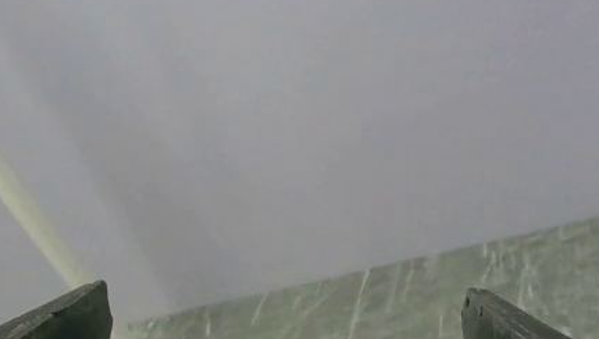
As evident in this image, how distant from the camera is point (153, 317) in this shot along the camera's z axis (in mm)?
896

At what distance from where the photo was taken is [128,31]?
662mm

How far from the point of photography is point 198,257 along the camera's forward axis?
32.79 inches

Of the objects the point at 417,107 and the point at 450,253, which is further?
the point at 450,253

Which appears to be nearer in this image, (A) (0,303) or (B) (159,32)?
(B) (159,32)

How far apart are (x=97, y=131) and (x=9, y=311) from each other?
0.375m

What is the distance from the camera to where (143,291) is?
873 millimetres

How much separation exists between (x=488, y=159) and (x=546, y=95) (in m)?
0.099

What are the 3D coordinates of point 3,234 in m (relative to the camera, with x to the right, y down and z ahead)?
(-0.405, 0.089, 0.821)

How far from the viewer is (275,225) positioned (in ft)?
2.617

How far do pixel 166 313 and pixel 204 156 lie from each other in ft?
0.946

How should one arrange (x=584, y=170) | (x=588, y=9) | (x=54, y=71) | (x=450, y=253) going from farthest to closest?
(x=450, y=253)
(x=584, y=170)
(x=54, y=71)
(x=588, y=9)

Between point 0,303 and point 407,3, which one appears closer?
point 407,3

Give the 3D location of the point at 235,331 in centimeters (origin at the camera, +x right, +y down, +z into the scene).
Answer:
(-8.8, 22.3, 81.4)

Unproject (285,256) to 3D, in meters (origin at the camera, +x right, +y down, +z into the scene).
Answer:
(-0.019, 0.121, 0.826)

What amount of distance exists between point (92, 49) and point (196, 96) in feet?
0.401

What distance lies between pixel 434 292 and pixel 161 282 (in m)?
0.385

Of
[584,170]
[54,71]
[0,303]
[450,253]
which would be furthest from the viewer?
[0,303]

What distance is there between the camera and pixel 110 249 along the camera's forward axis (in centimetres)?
82.9

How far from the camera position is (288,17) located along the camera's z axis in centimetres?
64.7

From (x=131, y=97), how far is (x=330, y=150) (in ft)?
0.785

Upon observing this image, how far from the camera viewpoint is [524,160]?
2.402ft

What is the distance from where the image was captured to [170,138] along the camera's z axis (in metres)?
0.731
